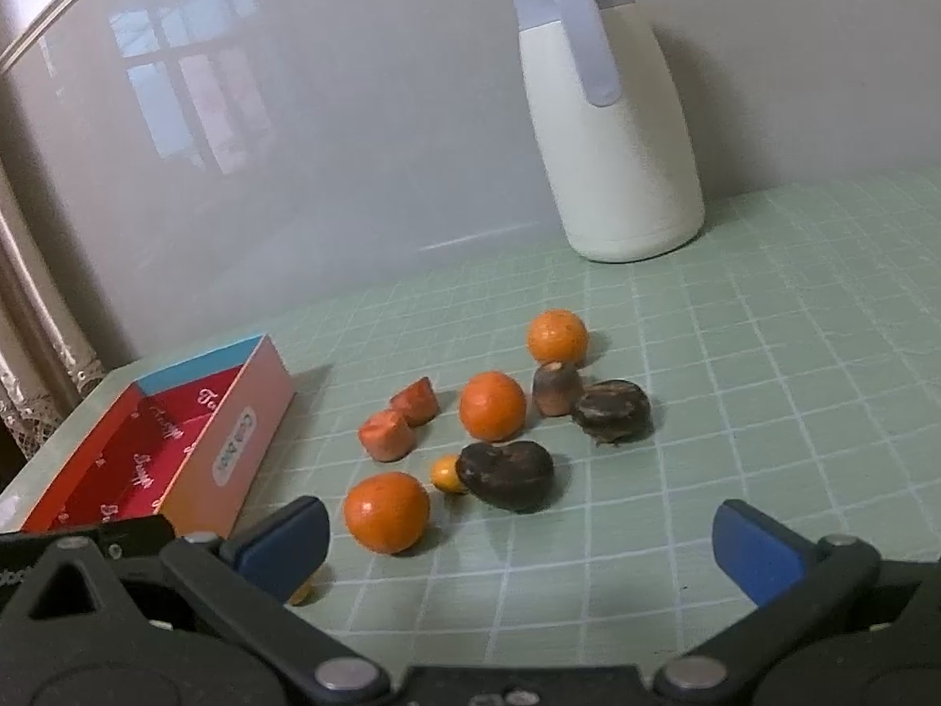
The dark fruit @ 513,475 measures 3.0cm across.
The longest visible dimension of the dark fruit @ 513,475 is 4.4cm.
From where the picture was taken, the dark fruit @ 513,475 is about 26.7cm away.
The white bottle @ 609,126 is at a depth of 41.8cm.
